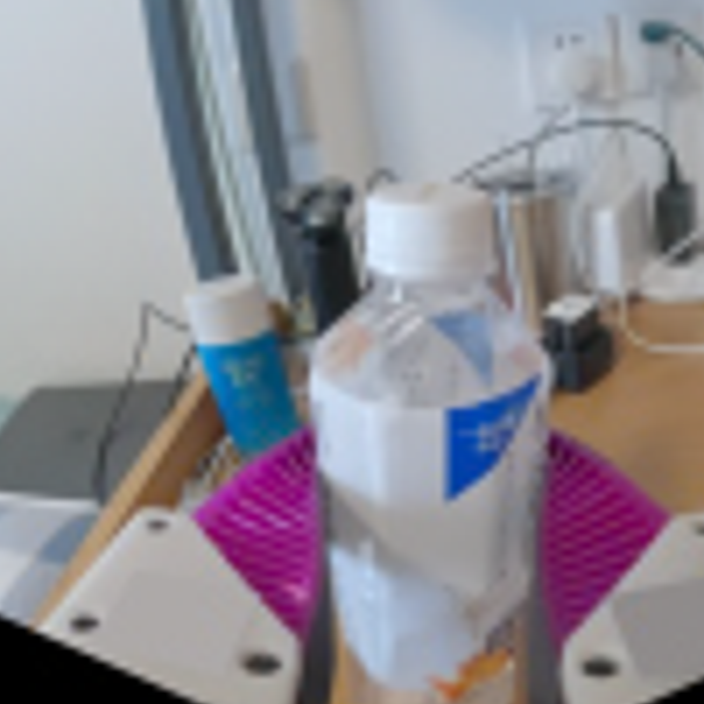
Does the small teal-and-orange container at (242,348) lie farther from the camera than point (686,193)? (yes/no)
no
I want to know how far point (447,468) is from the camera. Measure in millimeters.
108 millimeters
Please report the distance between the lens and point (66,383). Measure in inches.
30.4 inches
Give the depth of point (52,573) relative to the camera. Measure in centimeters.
35.3 centimeters
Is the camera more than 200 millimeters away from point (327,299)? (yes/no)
yes
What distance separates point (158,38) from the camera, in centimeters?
33.6 centimeters
